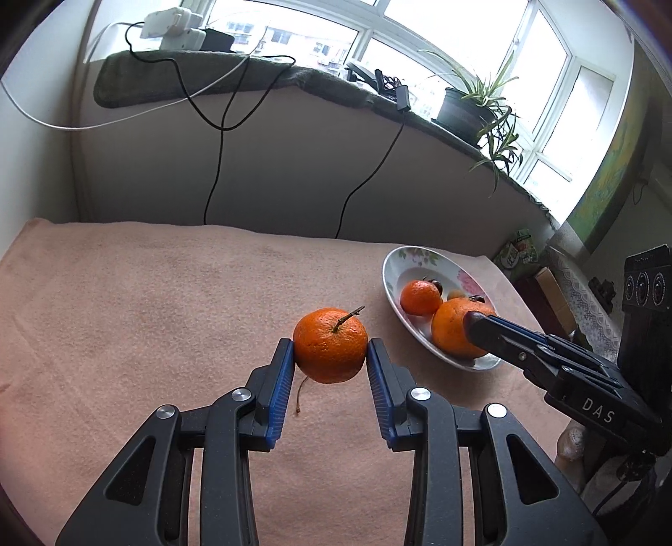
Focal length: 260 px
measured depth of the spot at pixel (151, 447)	50 millimetres
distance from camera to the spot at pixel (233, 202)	382 millimetres
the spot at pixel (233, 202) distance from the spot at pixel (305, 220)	134 millimetres
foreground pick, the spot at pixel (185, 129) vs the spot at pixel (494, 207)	The spot at pixel (185, 129)
